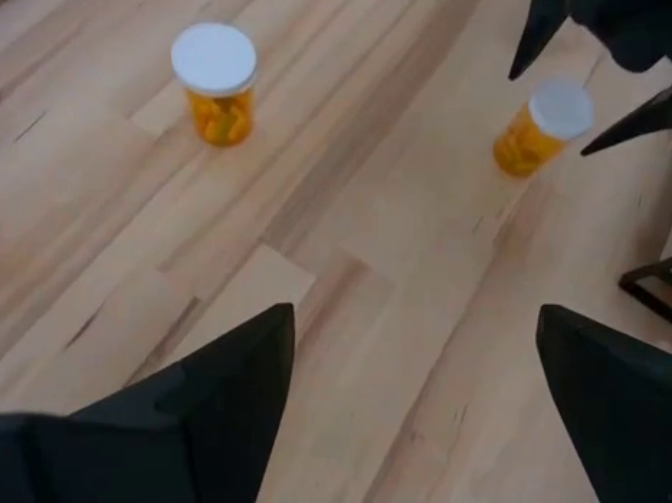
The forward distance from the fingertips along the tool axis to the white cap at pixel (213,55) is 183 mm.
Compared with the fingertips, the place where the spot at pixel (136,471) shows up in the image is lower.
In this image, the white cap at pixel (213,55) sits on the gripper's left.
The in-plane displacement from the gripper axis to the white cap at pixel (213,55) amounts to 104 mm left and 69 mm up.
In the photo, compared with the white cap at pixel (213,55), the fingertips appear lower.
